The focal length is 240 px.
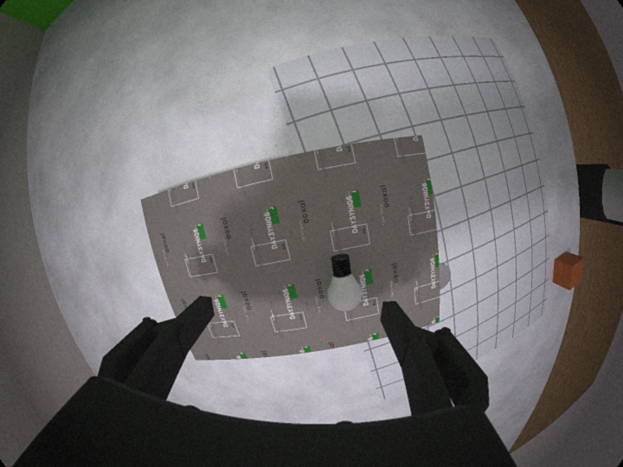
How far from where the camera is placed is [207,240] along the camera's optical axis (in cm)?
15.8

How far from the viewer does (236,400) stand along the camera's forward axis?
22.0 centimetres

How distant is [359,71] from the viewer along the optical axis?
160 mm

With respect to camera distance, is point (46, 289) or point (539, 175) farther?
point (46, 289)

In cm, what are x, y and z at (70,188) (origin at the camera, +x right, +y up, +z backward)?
(-28.7, 5.4, -17.7)

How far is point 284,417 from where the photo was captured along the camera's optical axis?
0.223 m

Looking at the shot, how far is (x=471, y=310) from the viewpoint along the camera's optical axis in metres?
0.196

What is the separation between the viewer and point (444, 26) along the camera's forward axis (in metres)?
0.147

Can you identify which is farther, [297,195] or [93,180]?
[93,180]

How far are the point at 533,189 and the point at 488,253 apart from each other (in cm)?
9.4

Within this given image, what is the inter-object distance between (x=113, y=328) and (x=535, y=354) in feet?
1.918

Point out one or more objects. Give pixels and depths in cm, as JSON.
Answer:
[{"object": "coin", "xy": [444, 275], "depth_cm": 18.7}, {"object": "book", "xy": [289, 244], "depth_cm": 15.8}, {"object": "bulb", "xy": [343, 284], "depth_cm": 14.2}, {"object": "block", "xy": [568, 270], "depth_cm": 16.4}]

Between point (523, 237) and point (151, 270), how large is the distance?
14.84 inches

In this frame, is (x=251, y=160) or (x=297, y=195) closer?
(x=297, y=195)

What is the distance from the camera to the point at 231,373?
21.1 centimetres

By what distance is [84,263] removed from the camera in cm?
19.3

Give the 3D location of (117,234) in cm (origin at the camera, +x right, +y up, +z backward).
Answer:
(-19.7, -0.1, -18.6)

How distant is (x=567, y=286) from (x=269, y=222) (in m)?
0.346
